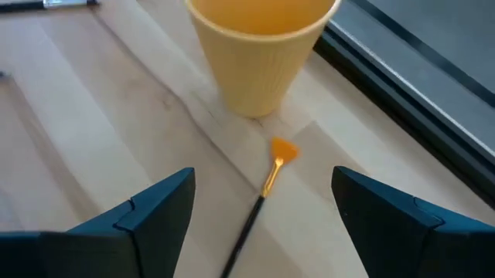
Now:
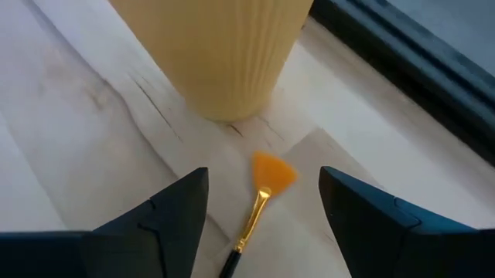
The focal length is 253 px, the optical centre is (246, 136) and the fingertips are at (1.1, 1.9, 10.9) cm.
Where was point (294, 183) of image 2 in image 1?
[299, 156]
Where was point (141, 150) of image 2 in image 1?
[197, 135]
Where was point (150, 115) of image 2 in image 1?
[202, 113]
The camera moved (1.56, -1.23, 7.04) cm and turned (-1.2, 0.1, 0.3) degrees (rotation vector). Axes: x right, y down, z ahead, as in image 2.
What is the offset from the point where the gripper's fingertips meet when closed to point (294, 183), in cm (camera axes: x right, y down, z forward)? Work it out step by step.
Same point in image 1: (299, 156)
Lens distortion: small
With the camera's turn undone = (299, 156) rotated by (1.2, -0.1, -0.3) degrees = (299, 150)
Disparity in y = 150 - 183 = -33 px
Pixels from centre = 150 - 136 = 14 px
Depth = (focal length * move down - pixels from centre * move ahead) / disparity = (253 * (-1.23) - 14 * 7.04) / (-33) = (-311.19 - 98.56) / (-33) = -409.75 / (-33) = 12.4 cm
Right of the camera = (x - centre x) * depth / focal length = (294 - 246) * 12.4 / 253 = 2.4 cm
Down from the camera = (y - centre y) * depth / focal length = (183 - 136) * 12.4 / 253 = 2.3 cm
From the fingertips = (right, down, depth) - fingertips = (2.4, 2.3, 12.4) - (1.1, 1.9, 10.9) = (1.3, 0.4, 1.5) cm
Between the fingers? maybe
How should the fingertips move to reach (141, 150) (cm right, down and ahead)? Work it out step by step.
Same point in image 1: (197, 135)
Lens distortion: small
With the camera's turn undone = (197, 135) rotated by (1.2, -0.1, -0.3) degrees = (197, 130)
Disparity in x = 197 - 141 = 56 px
Pixels from centre = 197 - 246 = -49 px
Depth = (focal length * move right - pixels from centre * move ahead) / disparity = (253 * 1.56 - (-49) * 7.04) / 56 = (394.68 - (-344.96)) / 56 = 739.64 / 56 = 13.2 cm
Right of the camera = (x - centre x) * depth / focal length = (141 - 246) * 13.2 / 253 = -5.5 cm
Down from the camera = (y - centre y) * depth / focal length = (150 - 136) * 13.2 / 253 = 0.7 cm
From the fingertips = (right, down, depth) - fingertips = (-5.5, 0.7, 13.2) - (1.1, 1.9, 10.9) = (-6.6, -1.2, 2.3) cm
Between the fingers? no
